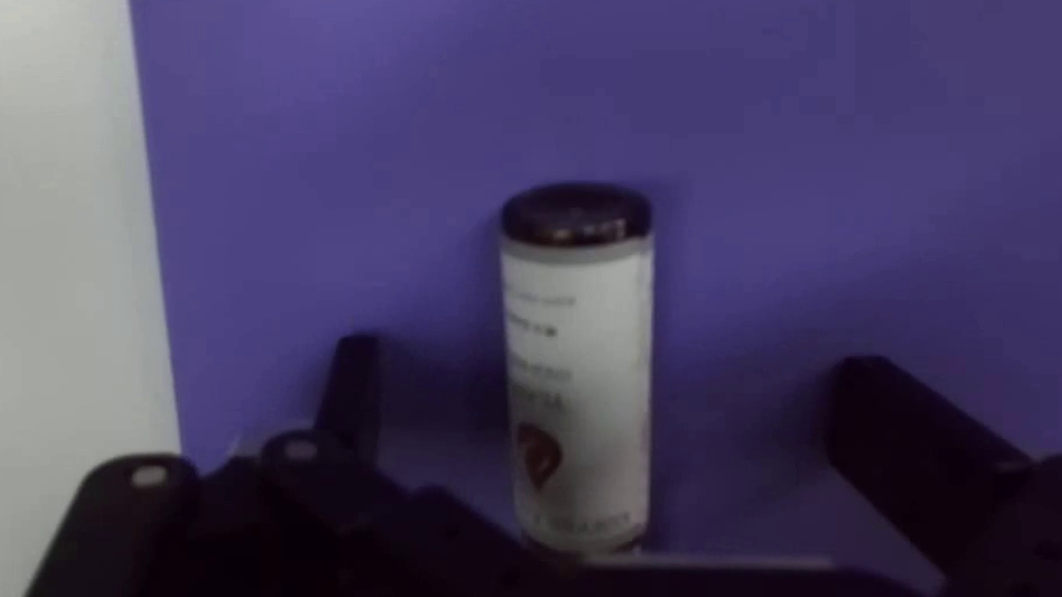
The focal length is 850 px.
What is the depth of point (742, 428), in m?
0.163
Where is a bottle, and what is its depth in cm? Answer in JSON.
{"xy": [580, 376], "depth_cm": 13.3}
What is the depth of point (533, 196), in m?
0.141
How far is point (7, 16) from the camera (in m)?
0.142
